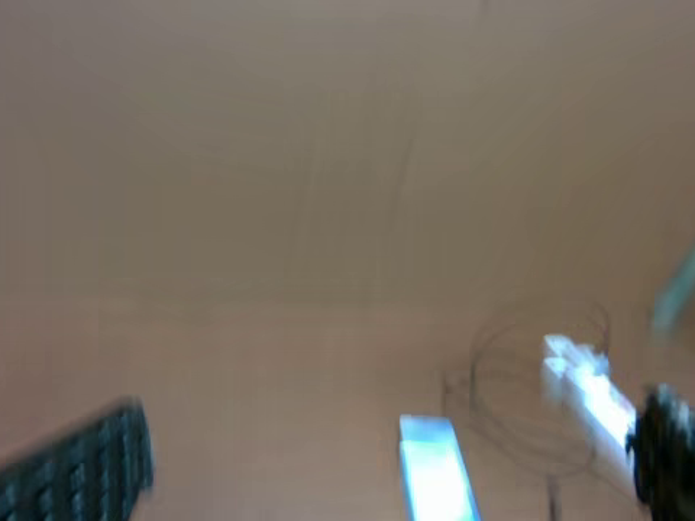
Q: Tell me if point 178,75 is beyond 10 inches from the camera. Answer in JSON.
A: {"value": true}
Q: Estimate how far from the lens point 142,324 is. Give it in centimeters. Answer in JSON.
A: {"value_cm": 69.0}
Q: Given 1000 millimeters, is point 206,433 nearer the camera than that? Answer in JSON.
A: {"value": true}
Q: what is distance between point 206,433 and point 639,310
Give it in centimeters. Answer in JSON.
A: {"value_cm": 89.8}
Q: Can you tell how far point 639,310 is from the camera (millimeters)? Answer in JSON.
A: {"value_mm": 974}
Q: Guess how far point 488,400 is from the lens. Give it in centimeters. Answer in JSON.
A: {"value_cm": 76.7}
